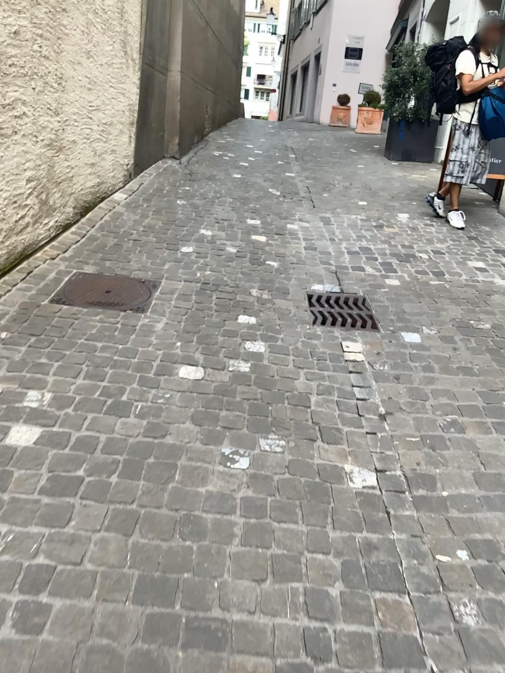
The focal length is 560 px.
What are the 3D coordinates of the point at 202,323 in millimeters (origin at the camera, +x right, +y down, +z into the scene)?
(-251, -29, 2885)

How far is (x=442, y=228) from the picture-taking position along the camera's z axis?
494 centimetres

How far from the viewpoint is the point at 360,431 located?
2201 mm

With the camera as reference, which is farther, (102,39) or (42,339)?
(102,39)

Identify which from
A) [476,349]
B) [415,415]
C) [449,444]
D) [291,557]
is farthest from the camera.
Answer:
[476,349]

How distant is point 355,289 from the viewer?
357cm

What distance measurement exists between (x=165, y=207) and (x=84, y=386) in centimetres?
291

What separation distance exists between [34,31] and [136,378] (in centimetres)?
214

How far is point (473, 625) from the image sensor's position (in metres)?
1.48

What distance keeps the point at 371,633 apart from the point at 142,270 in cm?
256

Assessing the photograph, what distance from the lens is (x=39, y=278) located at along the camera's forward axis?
126 inches

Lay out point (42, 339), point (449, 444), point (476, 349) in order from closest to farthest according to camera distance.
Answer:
point (449, 444), point (42, 339), point (476, 349)

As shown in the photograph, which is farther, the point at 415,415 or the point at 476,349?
the point at 476,349

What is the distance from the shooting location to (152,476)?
1822mm

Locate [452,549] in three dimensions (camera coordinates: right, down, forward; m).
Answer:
(0.60, 0.66, 1.70)

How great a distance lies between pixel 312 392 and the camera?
2416 millimetres

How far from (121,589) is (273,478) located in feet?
2.06

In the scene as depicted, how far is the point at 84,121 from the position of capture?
13.0 feet

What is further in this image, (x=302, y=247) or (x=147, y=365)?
(x=302, y=247)

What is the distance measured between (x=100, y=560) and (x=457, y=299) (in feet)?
8.97

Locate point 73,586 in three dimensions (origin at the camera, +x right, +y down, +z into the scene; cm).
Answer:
(-45, 65, 142)

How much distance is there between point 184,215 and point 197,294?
165cm

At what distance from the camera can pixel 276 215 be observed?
4918 millimetres
